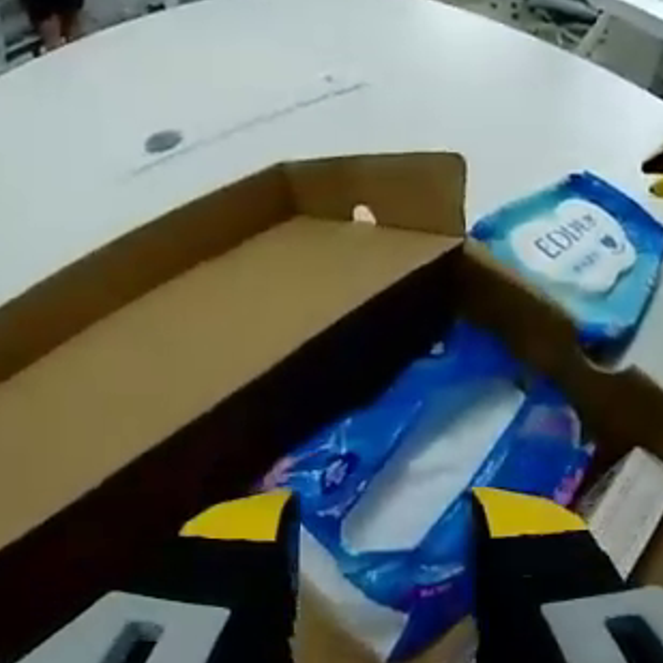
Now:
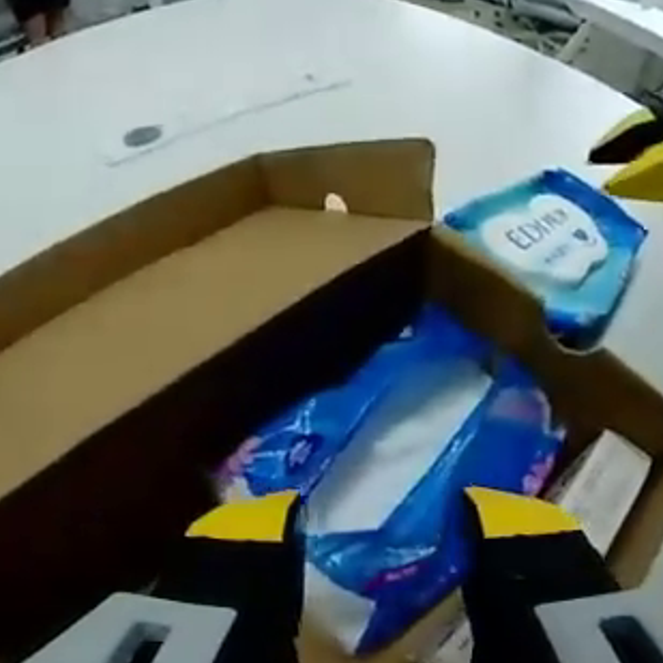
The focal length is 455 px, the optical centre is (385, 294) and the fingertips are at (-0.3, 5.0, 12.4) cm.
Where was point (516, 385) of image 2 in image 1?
[546, 402]
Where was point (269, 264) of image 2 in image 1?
[300, 280]
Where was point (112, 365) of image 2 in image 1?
[147, 387]
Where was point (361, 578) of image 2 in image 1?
[395, 593]
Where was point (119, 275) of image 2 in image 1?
[148, 287]
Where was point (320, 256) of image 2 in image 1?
[353, 274]
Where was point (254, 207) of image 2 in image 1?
[280, 216]
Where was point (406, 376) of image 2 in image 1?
[439, 394]
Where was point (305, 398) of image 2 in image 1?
[340, 417]
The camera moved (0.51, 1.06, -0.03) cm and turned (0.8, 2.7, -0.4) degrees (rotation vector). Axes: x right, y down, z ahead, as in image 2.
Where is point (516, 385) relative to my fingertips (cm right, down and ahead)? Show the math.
Same point in image 1: (546, 402)
Lens distortion: too large to triangulate
Depth by eye ≈ 18.8 cm
Right of the camera ≈ 5.6 cm
Down from the camera ≈ 3.9 cm
Offset = (right, down, depth) - fingertips = (5.6, 3.9, 18.8) - (-0.3, 5.0, 12.4) = (5.9, -1.1, 6.4) cm
Between the fingers? no
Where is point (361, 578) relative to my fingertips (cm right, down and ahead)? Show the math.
Same point in image 1: (395, 593)
Lens distortion: too large to triangulate
Depth by eye ≈ 13.5 cm
Right of the camera ≈ -0.8 cm
Down from the camera ≈ 9.8 cm
Offset = (right, down, depth) - fingertips = (-0.8, 9.8, 13.5) - (-0.3, 5.0, 12.4) = (-0.5, 4.8, 1.1) cm
Between the fingers? no
